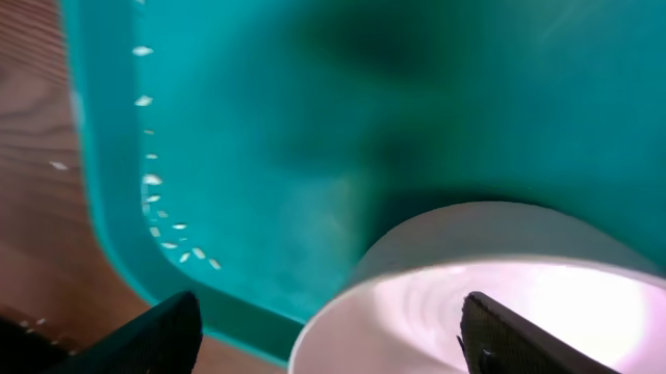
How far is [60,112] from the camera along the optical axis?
152 mm

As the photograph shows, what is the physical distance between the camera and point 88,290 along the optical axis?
0.202 metres

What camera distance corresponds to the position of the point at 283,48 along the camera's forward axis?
0.111m

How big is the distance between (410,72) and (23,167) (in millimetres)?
200

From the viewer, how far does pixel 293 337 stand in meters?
0.159

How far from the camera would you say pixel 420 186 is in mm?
117

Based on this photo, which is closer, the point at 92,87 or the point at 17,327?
the point at 92,87

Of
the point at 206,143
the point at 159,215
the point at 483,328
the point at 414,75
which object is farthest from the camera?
the point at 159,215

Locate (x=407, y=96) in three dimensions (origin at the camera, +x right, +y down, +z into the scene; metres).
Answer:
(0.024, -0.028, 0.107)

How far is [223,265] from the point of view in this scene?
0.523 feet

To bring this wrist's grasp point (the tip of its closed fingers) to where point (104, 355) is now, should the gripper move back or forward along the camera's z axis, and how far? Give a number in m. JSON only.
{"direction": "back", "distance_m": 0.036}

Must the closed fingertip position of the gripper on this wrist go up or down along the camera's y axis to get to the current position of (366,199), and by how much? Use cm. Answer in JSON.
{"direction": "up", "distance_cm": 3.0}

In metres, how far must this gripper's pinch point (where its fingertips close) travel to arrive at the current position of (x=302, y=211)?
0.049

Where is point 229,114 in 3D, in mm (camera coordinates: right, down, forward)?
(-38, -27, 127)

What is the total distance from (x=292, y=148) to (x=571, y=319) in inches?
4.74

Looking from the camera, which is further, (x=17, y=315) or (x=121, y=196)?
(x=17, y=315)

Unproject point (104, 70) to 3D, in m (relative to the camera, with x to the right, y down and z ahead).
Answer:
(-0.082, -0.042, 0.122)

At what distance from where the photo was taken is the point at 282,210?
13.8cm

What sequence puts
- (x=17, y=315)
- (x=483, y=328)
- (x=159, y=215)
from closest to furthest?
(x=483, y=328), (x=159, y=215), (x=17, y=315)

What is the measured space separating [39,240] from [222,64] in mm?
171

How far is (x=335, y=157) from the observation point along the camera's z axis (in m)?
0.122

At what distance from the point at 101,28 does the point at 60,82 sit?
0.049 m

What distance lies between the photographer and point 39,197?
0.181 meters

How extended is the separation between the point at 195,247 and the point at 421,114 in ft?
0.390

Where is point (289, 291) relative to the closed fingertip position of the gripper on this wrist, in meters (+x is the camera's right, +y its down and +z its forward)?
(-0.018, 0.014, 0.060)

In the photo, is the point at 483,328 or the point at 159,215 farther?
the point at 159,215

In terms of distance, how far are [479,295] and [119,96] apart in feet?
0.466
